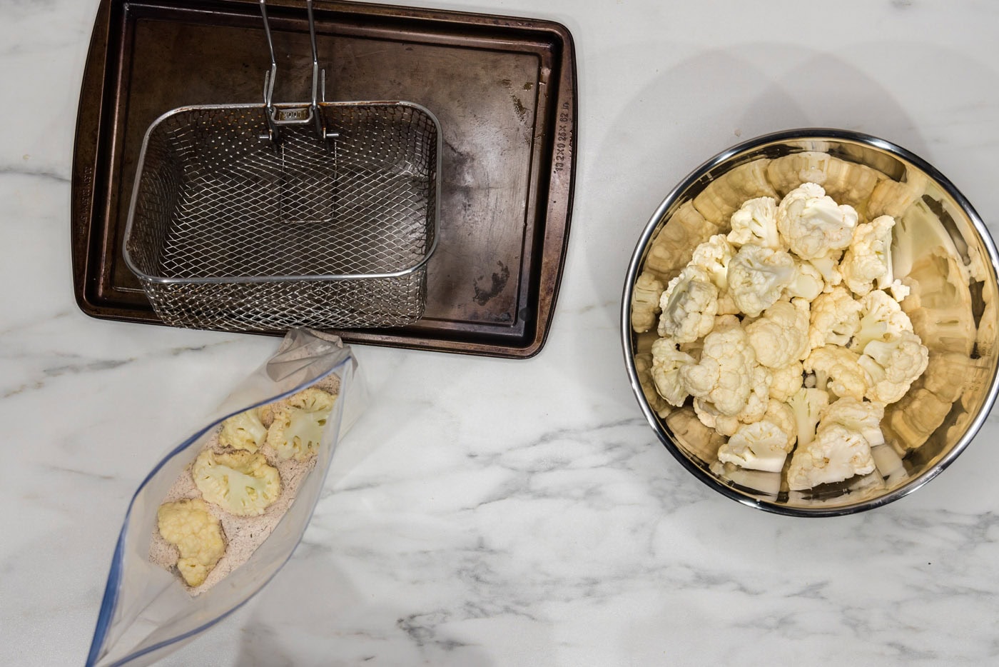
Tip to tip, the cauliflower floret in bag at pixel (237, 481) measures about 6 centimetres.
Straight-line distance, the cauliflower floret in bag at pixel (237, 481) to the white cauliflower head piece at pixel (723, 370): 33 centimetres.
The photo places the white cauliflower head piece at pixel (723, 370) at a depth of 59 centimetres.
The white cauliflower head piece at pixel (723, 370) has a width of 5 centimetres.
